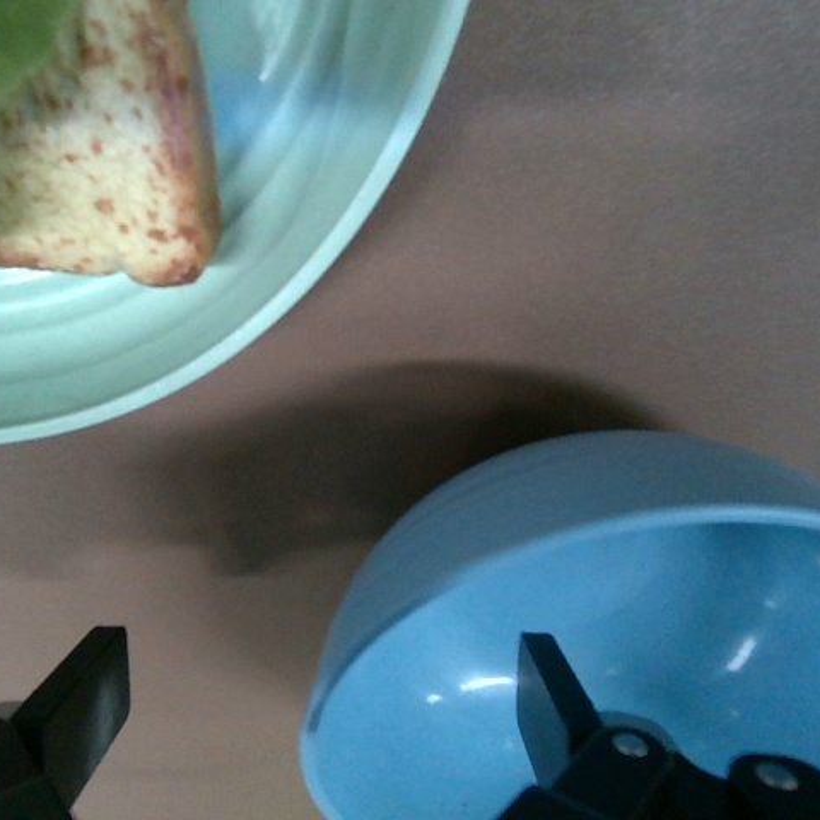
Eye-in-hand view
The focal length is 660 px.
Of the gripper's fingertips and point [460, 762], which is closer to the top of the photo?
The gripper's fingertips are nearer the top of the photo than point [460, 762].

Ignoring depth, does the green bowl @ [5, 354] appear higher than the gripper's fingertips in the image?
Yes.

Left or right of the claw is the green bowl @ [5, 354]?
Relative to the gripper, the green bowl is on the left.

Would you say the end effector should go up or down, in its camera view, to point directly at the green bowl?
Per the wrist feed, pointing the jaws at the green bowl needs a move up.

